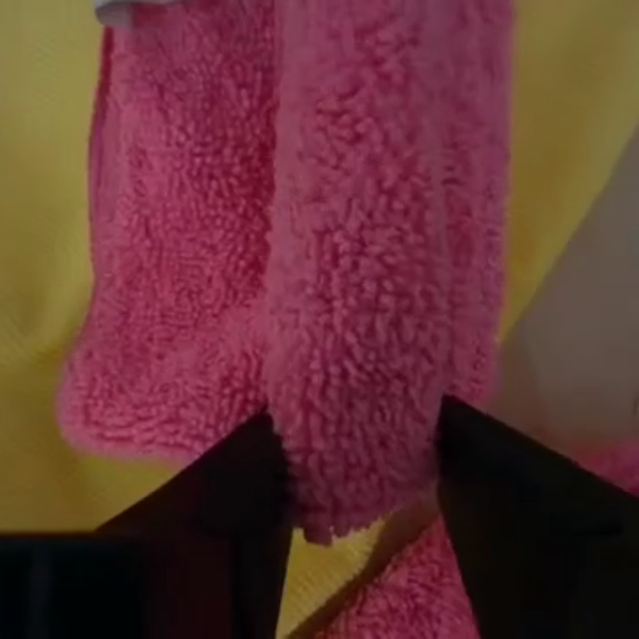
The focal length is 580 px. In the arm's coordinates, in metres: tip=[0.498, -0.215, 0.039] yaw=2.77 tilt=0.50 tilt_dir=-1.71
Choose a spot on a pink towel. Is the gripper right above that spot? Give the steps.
Pink towel: pixel (373, 267)
Spot straight below the gripper: (373, 425)
Gap right in the picture ≈ 0.002 m
Gap up in the picture ≈ 0.026 m
Picture right, in the arm's axes = (cos(yaw), sin(yaw)) = (cos(2.77), sin(2.77)) = (-0.932, 0.363)
Picture up, in the arm's axes = (-sin(yaw), cos(yaw)) = (-0.363, -0.932)
Move = gap right · picture right + gap up · picture up = 0.002 · (-0.932, 0.363) + 0.026 · (-0.363, -0.932) = (-0.011, -0.024) m
Goal = tip + move = (0.498, -0.215) + (-0.011, -0.024) = (0.487, -0.239) m
Length of the move = √((-0.011)² + (-0.024)²) = 0.026 m
Lined up (within 0.02 m)? 0.026 ≥ 0.02, so no
